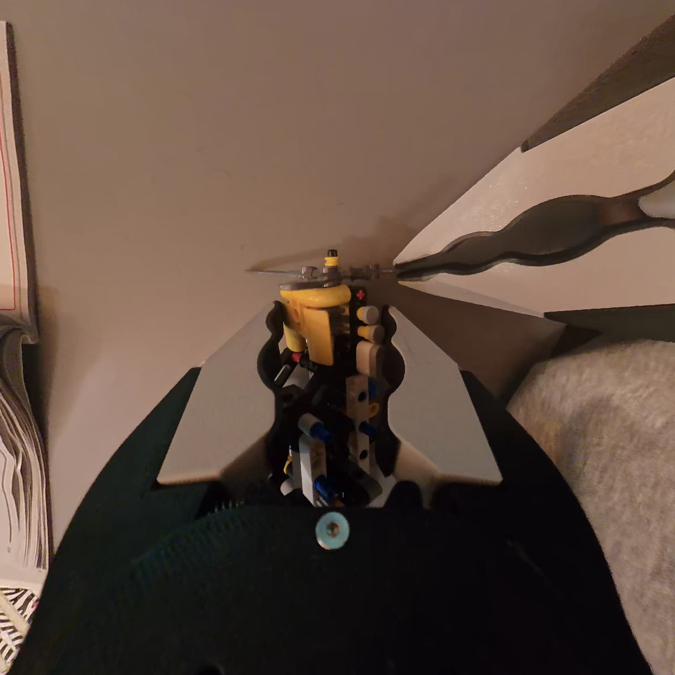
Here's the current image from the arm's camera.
Question: Can you tell how far the grey rotor near column 328, row 274 is from the camera?
Answer: About 127 millimeters.

Question: What's the depth of the fuzzy grey sleeve near column 603, row 456 in this frame?
Answer: About 124 millimeters.

Question: How far is the spot at column 514, row 100 from where the picture was taken?
Answer: About 156 millimeters.

Question: Tell me the distance from the viewpoint to the spot at column 570, row 1.
Answer: About 149 millimeters.

Question: The spot at column 290, row 227 — depth?
Answer: About 172 millimeters.

Question: Give me the depth of the spot at column 78, row 141.
Answer: About 177 millimeters.

Question: What is the depth value of the spot at column 503, row 353?
Answer: About 168 millimeters.

Question: What's the range from the camera to the spot at column 556, row 256?
Answer: About 104 millimeters.

